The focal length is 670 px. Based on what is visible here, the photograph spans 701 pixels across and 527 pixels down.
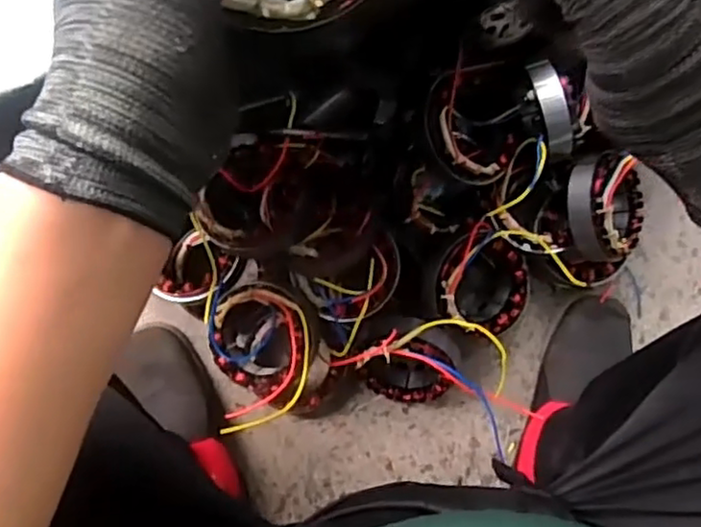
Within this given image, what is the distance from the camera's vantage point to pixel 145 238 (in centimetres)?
25.3

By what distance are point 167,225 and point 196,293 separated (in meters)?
0.446

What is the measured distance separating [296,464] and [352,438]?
73mm

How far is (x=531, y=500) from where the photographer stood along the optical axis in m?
0.436

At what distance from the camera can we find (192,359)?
2.523 feet

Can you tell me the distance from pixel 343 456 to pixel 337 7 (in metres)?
0.594

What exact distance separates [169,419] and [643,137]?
0.605 metres

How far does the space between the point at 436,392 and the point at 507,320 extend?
0.112m

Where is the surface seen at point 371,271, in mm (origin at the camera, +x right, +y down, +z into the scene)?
(21, 8, 690)

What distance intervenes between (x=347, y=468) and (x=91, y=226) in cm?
61.0

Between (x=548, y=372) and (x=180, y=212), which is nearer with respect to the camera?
(x=180, y=212)

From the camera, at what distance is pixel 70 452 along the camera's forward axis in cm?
28.0

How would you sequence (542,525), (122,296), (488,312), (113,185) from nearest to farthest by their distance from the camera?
(113,185), (122,296), (542,525), (488,312)

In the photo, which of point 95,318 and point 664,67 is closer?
point 664,67

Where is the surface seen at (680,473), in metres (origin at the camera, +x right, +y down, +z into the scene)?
(0.206, 0.132, 0.417)

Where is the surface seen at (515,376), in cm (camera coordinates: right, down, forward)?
(20.3, 14.0, 82.2)

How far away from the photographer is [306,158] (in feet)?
2.348

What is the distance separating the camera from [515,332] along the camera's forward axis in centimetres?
81.9

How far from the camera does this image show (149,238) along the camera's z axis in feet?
0.837

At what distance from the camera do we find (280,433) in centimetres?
77.9

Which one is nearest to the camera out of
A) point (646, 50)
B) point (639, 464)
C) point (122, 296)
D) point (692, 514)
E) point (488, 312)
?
point (646, 50)

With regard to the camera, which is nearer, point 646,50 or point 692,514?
point 646,50

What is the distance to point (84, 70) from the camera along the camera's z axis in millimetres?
224
